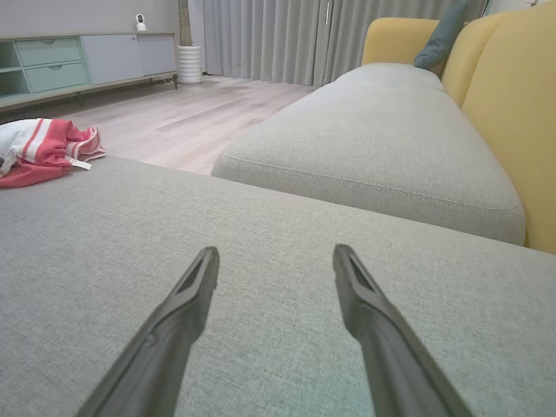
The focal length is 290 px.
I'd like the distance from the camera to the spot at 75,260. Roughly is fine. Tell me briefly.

Its depth is about 21 cm.

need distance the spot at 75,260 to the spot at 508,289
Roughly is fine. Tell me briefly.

About 33 cm.

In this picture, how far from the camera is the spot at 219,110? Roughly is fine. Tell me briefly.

It's roughly 225 cm from the lens.

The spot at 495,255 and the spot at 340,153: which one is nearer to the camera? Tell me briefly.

the spot at 495,255

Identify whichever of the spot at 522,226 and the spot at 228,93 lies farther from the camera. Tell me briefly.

Probably the spot at 228,93.

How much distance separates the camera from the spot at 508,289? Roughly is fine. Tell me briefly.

Maybe 21 cm.

